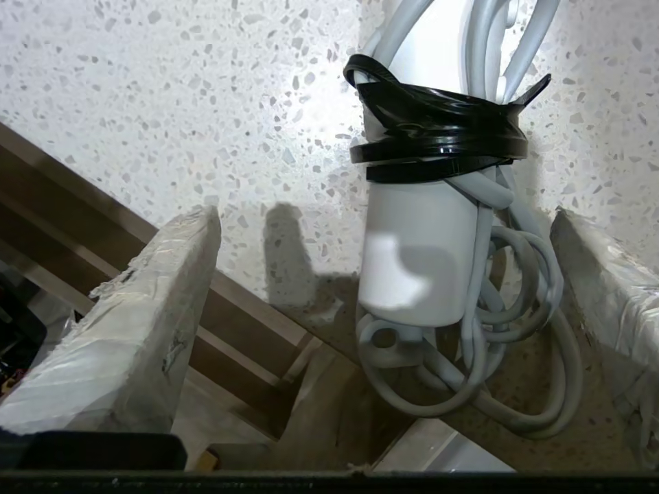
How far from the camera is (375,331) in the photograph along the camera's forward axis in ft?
0.468

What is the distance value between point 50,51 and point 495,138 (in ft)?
0.596

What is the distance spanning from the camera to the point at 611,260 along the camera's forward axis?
0.096 meters

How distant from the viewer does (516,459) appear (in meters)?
0.191

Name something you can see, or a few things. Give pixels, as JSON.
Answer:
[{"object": "cord", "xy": [514, 357]}, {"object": "black tie", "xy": [434, 138]}]

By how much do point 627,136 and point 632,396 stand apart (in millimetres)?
121

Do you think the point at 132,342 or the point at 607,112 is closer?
the point at 132,342

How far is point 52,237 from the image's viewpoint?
726mm

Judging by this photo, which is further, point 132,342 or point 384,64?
point 384,64

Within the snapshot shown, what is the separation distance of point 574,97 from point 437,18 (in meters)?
0.080

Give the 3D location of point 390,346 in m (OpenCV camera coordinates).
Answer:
(0.021, 0.034, 0.150)

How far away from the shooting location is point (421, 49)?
4.67 inches

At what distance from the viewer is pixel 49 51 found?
187 mm

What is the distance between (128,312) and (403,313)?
0.252ft

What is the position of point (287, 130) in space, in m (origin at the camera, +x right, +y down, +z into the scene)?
(-0.017, -0.048, 0.180)

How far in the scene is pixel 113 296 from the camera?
0.088 m

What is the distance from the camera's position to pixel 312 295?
0.628 feet

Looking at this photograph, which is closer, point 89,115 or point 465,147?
point 465,147
